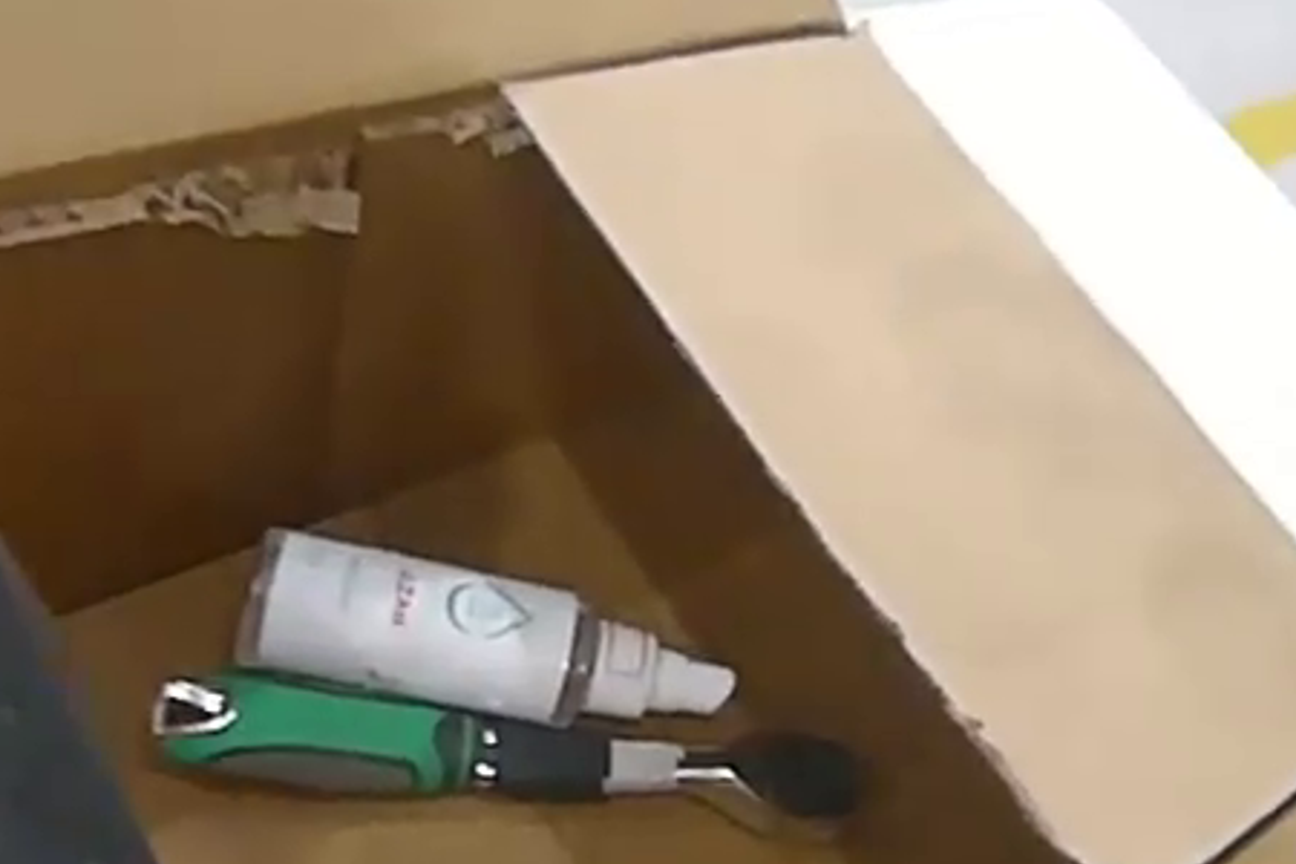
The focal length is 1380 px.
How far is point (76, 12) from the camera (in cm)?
28.0
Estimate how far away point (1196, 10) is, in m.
2.23
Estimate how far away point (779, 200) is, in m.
0.33
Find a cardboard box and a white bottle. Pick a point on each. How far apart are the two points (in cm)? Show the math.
Cardboard box: at (133, 139), depth ≈ 27.6 cm
White bottle: at (349, 614), depth ≈ 37.3 cm
Gap across the image ≈ 10.0 cm
Depth gap = 37.3 - 27.6 = 9.7 cm
Total distance = √(gap across the image² + depth gap²) = √(10.0² + 9.7²) = 13.9 cm
